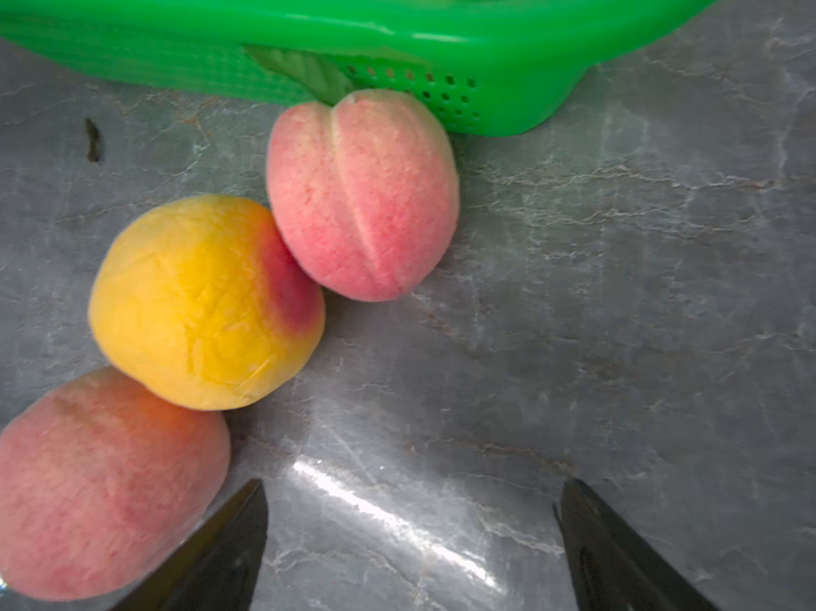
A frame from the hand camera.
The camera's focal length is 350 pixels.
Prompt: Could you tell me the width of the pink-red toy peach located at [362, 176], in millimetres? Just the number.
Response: 66

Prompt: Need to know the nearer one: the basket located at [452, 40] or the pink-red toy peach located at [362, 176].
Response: basket

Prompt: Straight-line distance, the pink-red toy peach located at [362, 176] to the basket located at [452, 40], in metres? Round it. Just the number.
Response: 0.04

